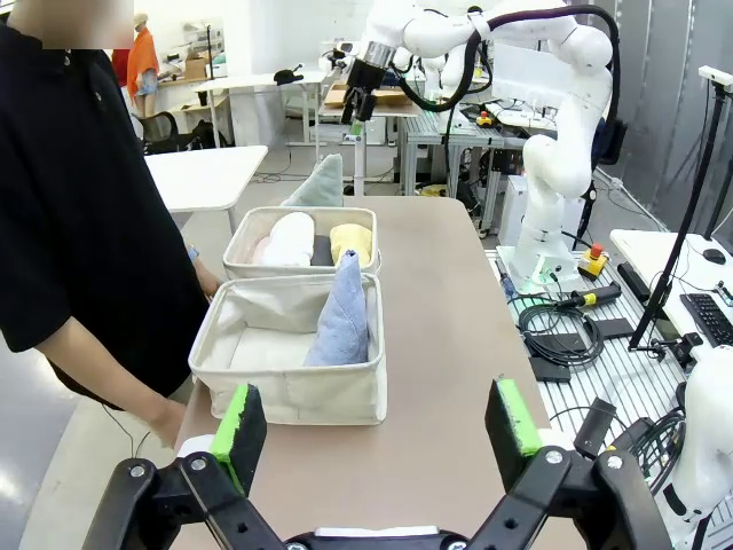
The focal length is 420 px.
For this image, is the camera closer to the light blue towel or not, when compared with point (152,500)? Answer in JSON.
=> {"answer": false}
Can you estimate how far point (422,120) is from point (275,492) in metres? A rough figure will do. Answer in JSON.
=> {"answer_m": 2.50}
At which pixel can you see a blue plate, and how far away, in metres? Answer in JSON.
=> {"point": null, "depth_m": null}
